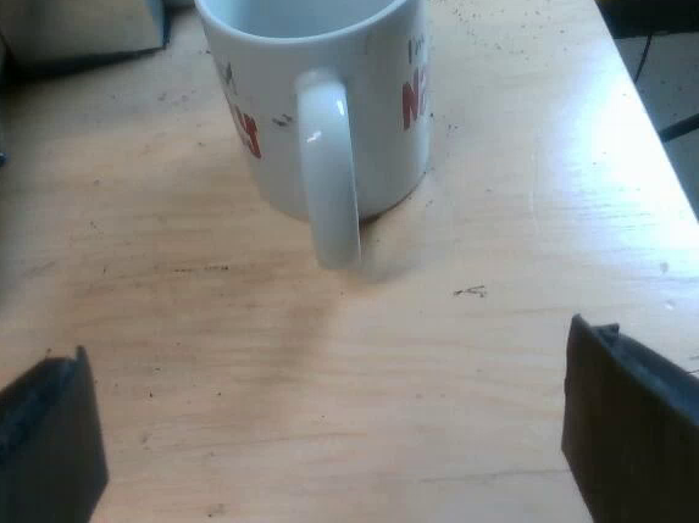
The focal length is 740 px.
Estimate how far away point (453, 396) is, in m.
0.254
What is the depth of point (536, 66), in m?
0.347
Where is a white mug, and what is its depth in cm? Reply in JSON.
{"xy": [309, 71], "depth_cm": 24.2}
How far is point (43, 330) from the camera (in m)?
0.296
